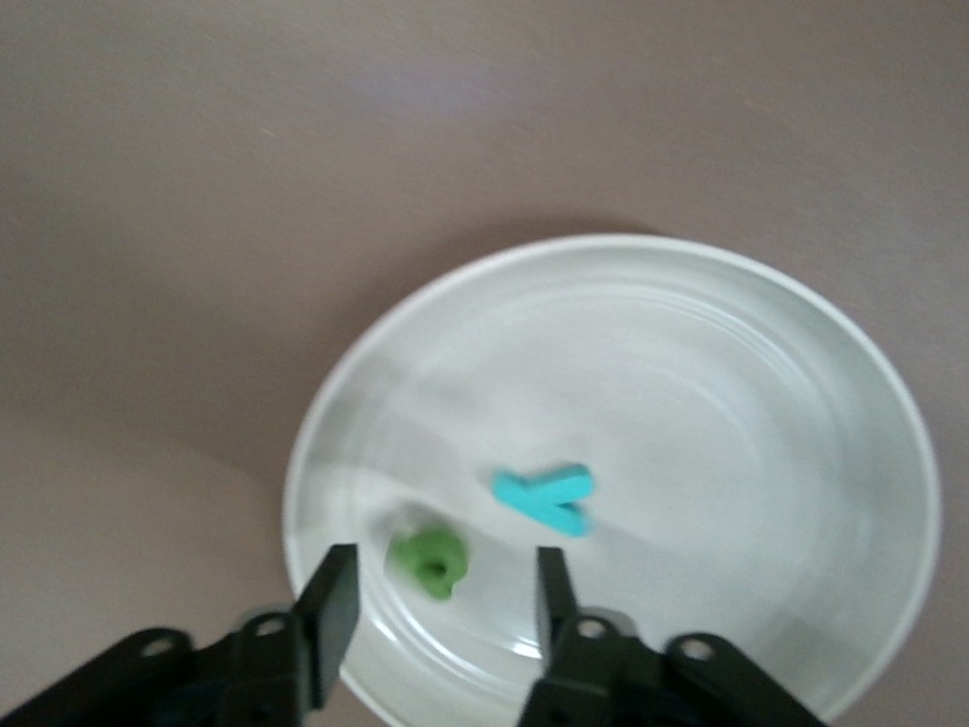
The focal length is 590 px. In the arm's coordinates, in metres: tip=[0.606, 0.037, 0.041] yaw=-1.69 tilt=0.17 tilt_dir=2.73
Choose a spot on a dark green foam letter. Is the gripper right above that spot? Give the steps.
Dark green foam letter: pixel (430, 559)
Where the gripper would land: (460, 510)
Error right in the picture: about -0.011 m
Error up in the picture: about -0.017 m
Picture right, in the arm's axes = (cos(yaw), sin(yaw)) = (cos(-1.69), sin(-1.69)) = (-0.119, -0.993)
Picture up, in the arm's axes = (-sin(yaw), cos(yaw)) = (0.993, -0.119)
Move = error right * picture right + error up * picture up = -0.011 * (-0.119, -0.993) + (-0.017) * (0.993, -0.119) = (-0.016, 0.013) m
New position = tip + move = (0.606, 0.037) + (-0.016, 0.013) = (0.590, 0.050) m
Length of the move = sqrt((-0.016)^2 + 0.013^2) = 0.021 m
Lined up (within 0.02 m)? 0.021 >= 0.02, so no
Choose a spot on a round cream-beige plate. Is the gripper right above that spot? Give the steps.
Round cream-beige plate: pixel (725, 379)
Where the gripper would land: (460, 510)
Error right in the picture: about 0.084 m
Error up in the picture: about 0.047 m
Picture right, in the arm's axes = (cos(yaw), sin(yaw)) = (cos(-1.69), sin(-1.69)) = (-0.119, -0.993)
Picture up, in the arm's axes = (-sin(yaw), cos(yaw)) = (0.993, -0.119)
Move = error right * picture right + error up * picture up = 0.084 * (-0.119, -0.993) + 0.047 * (0.993, -0.119) = (0.037, -0.089) m
New position = tip + move = (0.606, 0.037) + (0.037, -0.089) = (0.643, -0.052) m
Length of the move = sqrt(0.037^2 + (-0.089)^2) = 0.096 m
Lined up (within 0.02 m)? 0.096 >= 0.02, so no
